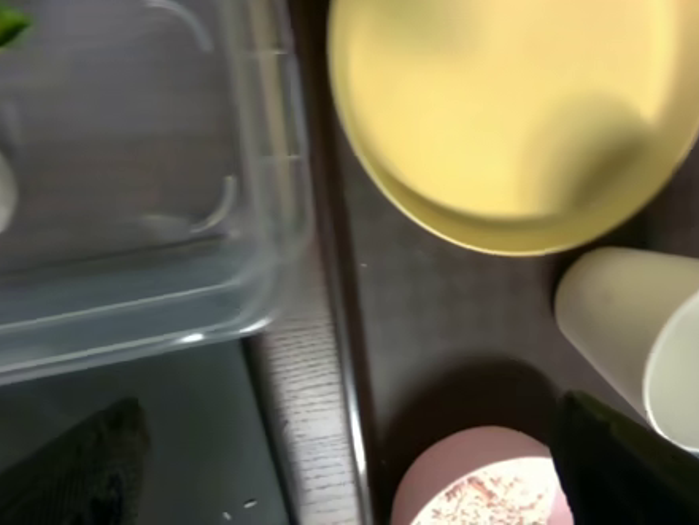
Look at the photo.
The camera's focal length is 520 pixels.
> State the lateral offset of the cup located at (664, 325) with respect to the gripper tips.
right: 0.120m
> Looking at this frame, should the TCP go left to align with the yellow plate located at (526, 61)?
no
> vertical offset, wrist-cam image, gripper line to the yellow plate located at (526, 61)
up: 0.041m
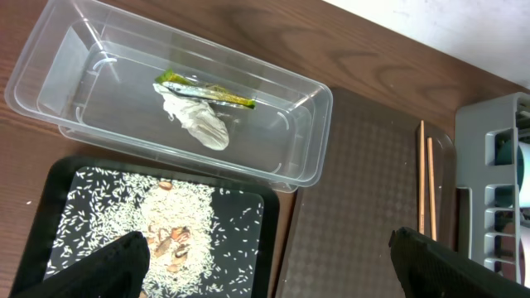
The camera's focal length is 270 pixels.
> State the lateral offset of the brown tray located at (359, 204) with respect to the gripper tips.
right: 0.152m
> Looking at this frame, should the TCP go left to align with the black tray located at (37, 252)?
yes
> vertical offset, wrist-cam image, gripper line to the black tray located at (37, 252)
down: 0.163m
